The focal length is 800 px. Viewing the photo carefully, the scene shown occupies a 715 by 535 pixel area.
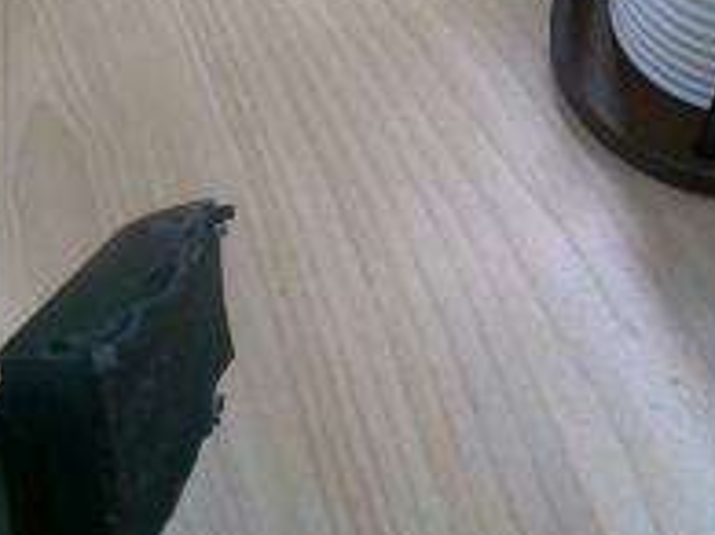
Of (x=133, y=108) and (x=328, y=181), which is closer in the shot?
(x=328, y=181)

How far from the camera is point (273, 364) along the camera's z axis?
20.6cm

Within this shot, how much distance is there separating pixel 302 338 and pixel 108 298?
13.0cm

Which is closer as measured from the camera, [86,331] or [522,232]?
[86,331]

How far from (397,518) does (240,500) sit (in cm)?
3.7

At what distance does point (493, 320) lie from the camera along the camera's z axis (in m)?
0.199

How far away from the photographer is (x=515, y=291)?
0.201 m

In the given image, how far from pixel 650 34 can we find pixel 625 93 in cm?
1.9

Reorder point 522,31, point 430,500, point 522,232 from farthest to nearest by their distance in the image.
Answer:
point 522,31, point 522,232, point 430,500

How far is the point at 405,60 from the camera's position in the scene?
0.240 m

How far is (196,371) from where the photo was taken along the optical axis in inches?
3.65

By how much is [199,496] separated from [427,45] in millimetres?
143

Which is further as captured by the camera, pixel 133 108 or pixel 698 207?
pixel 133 108

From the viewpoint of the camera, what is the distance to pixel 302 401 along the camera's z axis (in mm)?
200

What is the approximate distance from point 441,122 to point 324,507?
0.109 m

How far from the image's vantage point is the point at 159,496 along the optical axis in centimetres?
8.3

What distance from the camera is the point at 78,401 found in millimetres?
70

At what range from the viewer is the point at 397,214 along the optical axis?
217 millimetres

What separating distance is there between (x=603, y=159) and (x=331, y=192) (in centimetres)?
7.6

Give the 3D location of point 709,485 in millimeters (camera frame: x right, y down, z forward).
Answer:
(78, 48, 172)

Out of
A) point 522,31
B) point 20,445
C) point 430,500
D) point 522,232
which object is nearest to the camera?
point 20,445

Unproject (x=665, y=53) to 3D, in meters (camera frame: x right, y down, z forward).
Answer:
(0.078, -0.054, 0.192)

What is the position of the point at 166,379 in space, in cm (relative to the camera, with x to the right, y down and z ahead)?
(-1.9, 1.1, 8.4)
